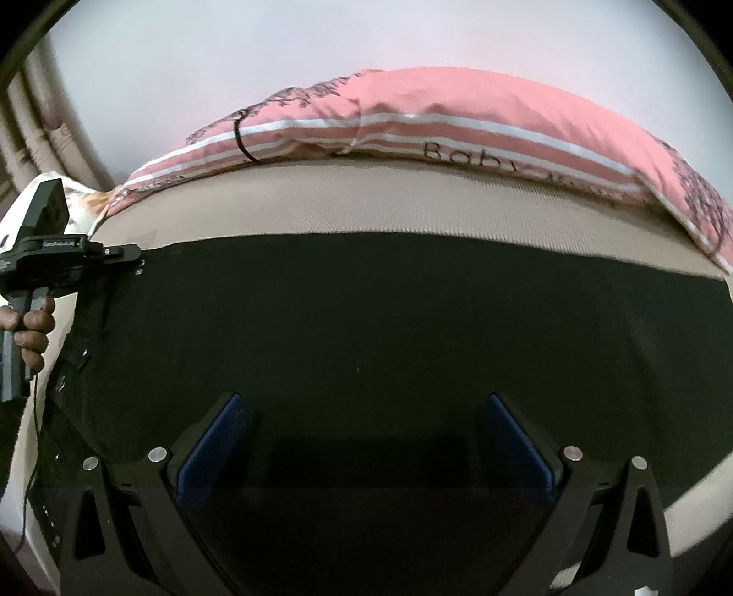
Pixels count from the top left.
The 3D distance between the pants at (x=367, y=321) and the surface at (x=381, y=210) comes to 9.6 cm.
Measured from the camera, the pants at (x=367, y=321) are 15.4 cm away.
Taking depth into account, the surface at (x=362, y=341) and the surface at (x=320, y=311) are 3.1 cm apart.
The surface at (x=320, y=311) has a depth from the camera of 16.1 cm.
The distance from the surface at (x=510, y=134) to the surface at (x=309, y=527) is 28.6 cm.
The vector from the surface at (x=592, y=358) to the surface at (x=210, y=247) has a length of 28.7 cm.
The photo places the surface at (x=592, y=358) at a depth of 12.2 cm.
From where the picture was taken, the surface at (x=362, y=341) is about 14.8 cm away.
